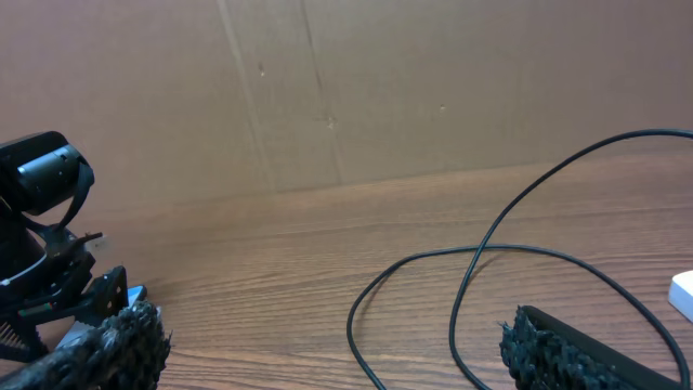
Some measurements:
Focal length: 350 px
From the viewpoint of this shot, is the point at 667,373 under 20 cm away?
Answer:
No
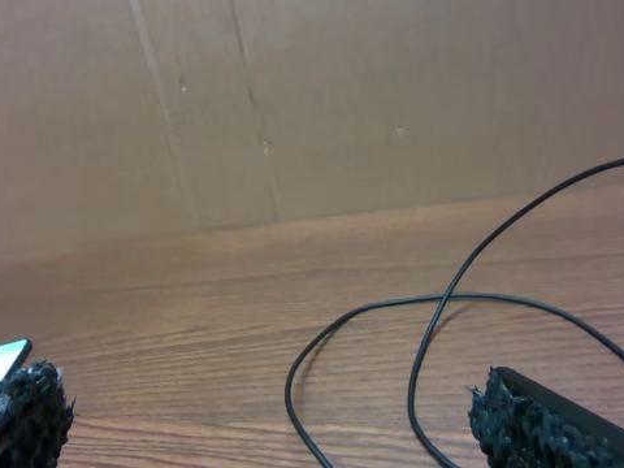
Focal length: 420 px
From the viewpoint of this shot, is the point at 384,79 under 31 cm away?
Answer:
No
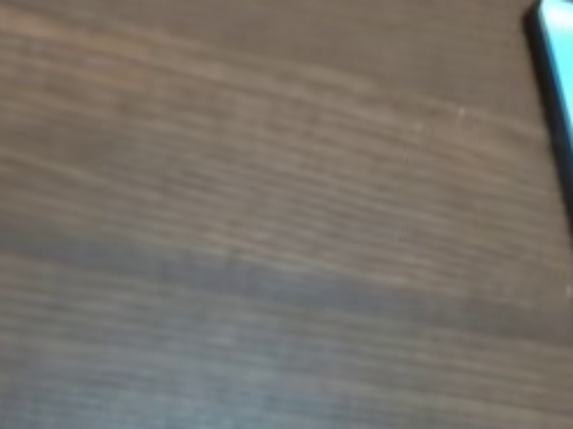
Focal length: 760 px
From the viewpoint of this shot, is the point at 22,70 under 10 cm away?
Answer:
No
